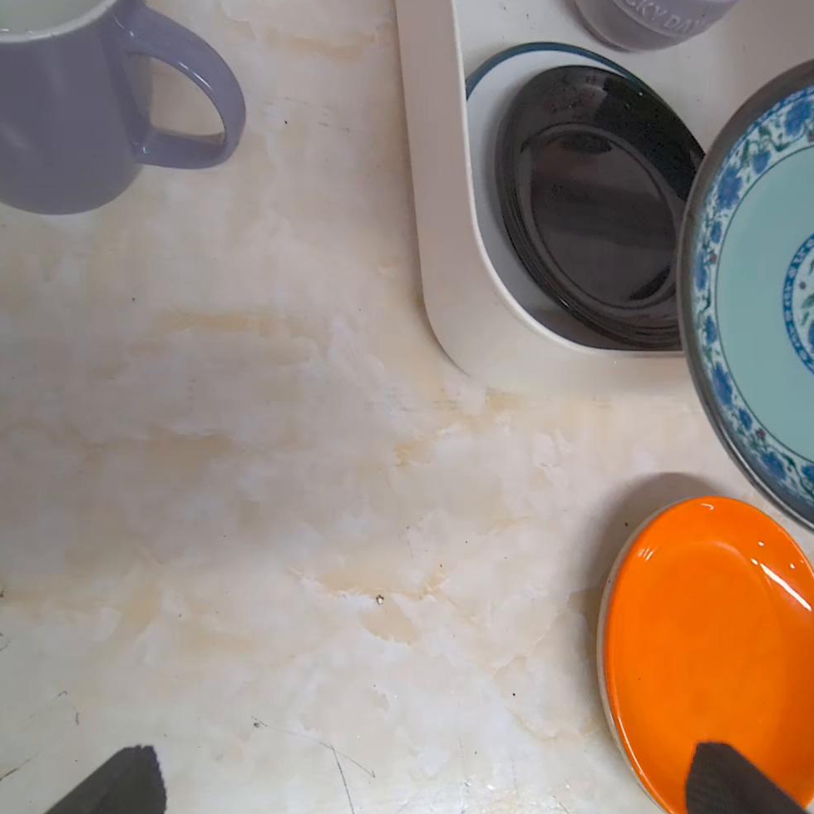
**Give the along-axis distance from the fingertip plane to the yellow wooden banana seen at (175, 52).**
Not in this picture.

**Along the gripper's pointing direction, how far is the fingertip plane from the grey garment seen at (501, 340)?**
Not found.

